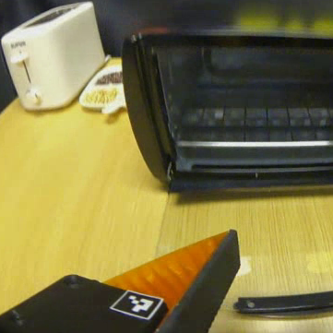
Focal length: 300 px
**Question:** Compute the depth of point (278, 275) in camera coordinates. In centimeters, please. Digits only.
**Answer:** 23.7

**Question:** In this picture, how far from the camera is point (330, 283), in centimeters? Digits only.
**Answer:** 21.5

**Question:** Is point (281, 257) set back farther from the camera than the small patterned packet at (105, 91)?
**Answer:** no

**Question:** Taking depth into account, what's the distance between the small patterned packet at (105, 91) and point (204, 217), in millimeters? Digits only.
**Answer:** 318

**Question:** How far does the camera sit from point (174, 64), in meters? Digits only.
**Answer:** 0.281

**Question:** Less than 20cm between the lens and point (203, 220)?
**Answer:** no

